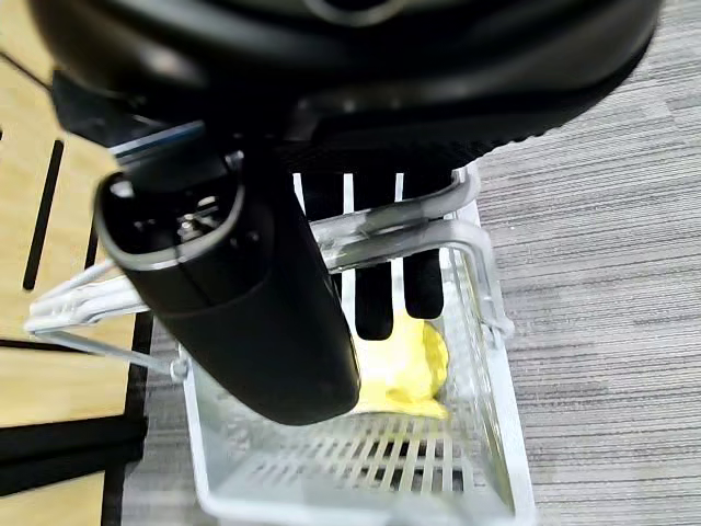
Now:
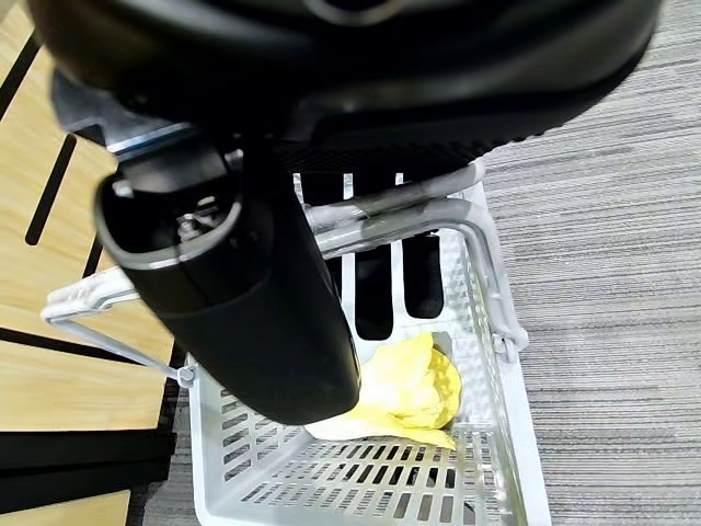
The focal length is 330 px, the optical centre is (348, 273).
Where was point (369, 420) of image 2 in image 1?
hidden
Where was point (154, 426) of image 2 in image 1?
[123, 411]
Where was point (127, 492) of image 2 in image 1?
[101, 473]
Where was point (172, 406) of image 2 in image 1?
[140, 390]
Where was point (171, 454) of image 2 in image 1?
[144, 435]
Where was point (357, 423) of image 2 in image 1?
hidden
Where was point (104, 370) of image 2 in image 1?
[60, 362]
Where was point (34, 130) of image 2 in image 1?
out of view
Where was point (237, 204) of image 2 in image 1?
on the gripper
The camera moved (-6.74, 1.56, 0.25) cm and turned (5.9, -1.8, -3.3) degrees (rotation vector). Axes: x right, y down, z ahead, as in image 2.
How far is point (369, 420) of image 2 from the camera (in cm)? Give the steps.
In image 1: hidden, so can't triangulate
Depth by eye: about 38.0 cm
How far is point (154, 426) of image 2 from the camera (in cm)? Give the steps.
In image 1: (123, 411)
Lens distortion: small
Corrected for the turn = (123, 411) rotated by (-5.9, 1.8, 3.3) degrees = (119, 436)
Parallax in x = 119 - 154 = -35 px
Pixels from centre = 119 - 348 = -229 px
Depth = (focal length * move right - pixels from centre * move ahead) / parallax = (330 * (-6.74) - (-229) * 0.25) / (-35) = (-2224.2 - (-57.25)) / (-35) = -2166.95 / (-35) = 61.9 cm
